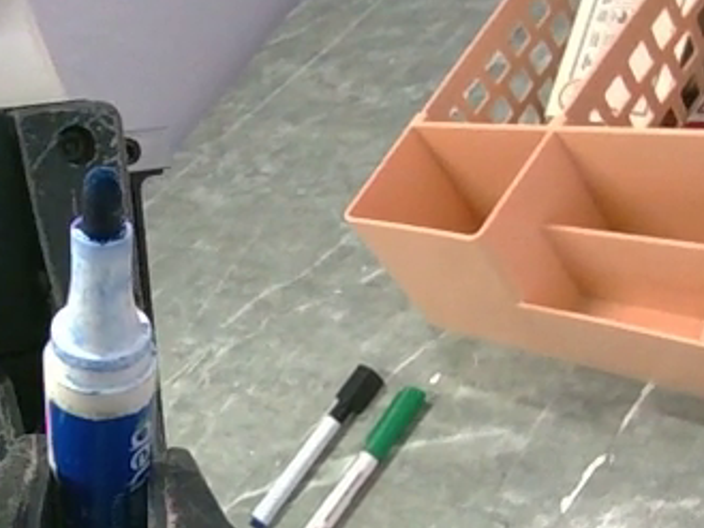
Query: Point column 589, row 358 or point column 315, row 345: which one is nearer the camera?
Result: Point column 589, row 358
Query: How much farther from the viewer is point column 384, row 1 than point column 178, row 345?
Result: 16.8 cm
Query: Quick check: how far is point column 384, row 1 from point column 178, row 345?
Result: 34.5 cm
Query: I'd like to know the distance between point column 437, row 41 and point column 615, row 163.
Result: 30.8 cm
